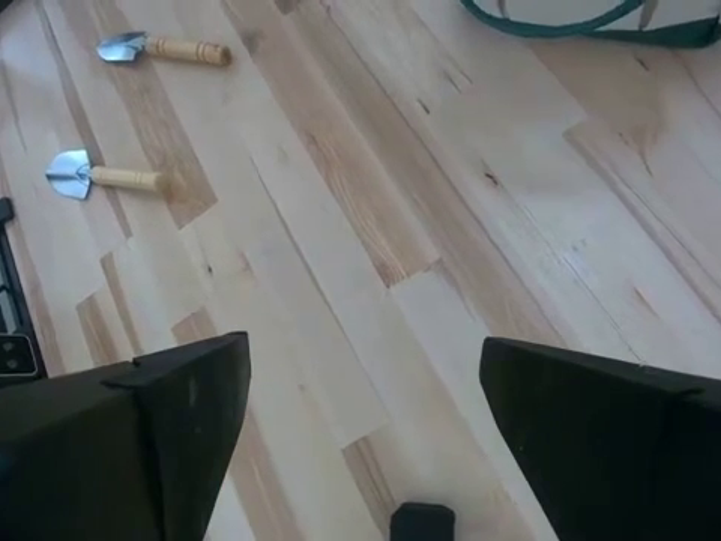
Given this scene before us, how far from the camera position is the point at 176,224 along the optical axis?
42.1 centimetres

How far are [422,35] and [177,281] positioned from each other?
0.928ft

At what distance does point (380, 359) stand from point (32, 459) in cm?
31.1

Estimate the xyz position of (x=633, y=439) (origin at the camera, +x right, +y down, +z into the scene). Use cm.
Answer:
(3.7, 2.3, 7.0)

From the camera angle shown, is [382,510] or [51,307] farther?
[51,307]

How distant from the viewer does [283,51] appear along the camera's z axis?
0.422m

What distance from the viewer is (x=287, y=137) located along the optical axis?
15.90 inches

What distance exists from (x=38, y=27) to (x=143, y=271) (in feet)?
1.157

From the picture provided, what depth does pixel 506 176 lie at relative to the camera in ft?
1.129

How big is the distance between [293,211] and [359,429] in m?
0.173

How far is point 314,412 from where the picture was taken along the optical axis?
1.154 feet

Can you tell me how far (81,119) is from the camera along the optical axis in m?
0.483

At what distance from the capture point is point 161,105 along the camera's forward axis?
1.486 ft

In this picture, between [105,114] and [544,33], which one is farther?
[105,114]

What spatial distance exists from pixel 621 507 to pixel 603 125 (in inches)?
12.38

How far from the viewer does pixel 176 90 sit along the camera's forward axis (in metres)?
0.451

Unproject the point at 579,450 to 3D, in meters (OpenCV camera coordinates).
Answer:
(0.035, 0.029, 0.080)

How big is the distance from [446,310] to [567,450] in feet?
0.842

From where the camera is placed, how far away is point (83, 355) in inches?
16.71

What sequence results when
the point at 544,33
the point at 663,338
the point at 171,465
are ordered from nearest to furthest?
the point at 171,465, the point at 663,338, the point at 544,33

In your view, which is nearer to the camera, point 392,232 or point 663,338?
point 663,338

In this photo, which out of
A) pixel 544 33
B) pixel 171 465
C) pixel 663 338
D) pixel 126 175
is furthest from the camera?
pixel 126 175

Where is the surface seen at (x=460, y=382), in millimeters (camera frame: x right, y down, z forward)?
(65, 74, 327)
